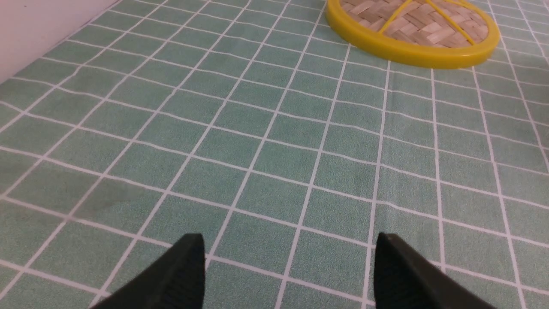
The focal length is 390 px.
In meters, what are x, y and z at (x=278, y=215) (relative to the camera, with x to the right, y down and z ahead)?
(0.001, 0.038, 0.266)

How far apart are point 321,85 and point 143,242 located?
23.6 cm

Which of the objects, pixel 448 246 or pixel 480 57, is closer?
pixel 448 246

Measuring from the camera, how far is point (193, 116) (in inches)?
13.13

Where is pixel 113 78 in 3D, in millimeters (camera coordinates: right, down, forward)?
(-152, -75, 361)

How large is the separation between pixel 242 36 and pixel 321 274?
1.016ft

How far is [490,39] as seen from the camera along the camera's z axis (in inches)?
18.90

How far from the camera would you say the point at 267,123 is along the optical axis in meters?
0.338

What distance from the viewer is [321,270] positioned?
0.782 feet

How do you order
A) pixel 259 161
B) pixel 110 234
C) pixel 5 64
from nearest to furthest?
pixel 110 234, pixel 259 161, pixel 5 64

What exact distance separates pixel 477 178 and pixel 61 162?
1.046ft

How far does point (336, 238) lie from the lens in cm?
25.7

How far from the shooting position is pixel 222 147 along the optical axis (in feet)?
1.012

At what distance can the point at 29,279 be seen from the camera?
21.4cm

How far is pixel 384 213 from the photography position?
278 mm

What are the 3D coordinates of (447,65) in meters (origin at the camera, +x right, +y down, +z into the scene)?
(0.193, -0.108, 0.444)

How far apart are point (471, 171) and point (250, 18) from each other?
31.6 centimetres

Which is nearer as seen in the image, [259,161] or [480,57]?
[259,161]

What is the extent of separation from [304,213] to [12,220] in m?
0.185

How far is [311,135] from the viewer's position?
0.333 metres

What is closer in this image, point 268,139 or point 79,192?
point 79,192

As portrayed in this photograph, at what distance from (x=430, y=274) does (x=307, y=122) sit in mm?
262

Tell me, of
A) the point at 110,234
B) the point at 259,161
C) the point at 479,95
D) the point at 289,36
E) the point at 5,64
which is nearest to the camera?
the point at 110,234
